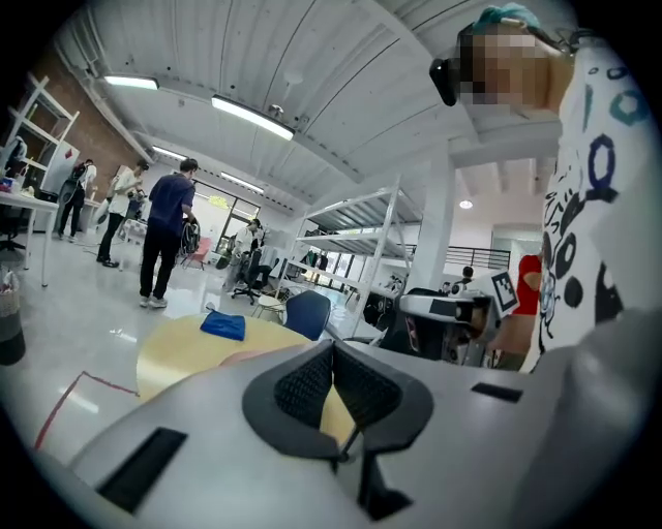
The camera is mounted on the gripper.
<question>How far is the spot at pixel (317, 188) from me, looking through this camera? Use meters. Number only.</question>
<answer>3.683</answer>
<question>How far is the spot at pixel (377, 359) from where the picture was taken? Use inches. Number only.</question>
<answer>3.1</answer>
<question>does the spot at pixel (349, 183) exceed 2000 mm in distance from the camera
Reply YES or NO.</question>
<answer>YES</answer>
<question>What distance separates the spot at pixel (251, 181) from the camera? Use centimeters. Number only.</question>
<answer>381.9</answer>
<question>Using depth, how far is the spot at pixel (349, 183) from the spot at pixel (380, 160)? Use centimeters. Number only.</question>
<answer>87.9</answer>
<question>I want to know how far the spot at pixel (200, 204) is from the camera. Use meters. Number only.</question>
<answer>4.018</answer>
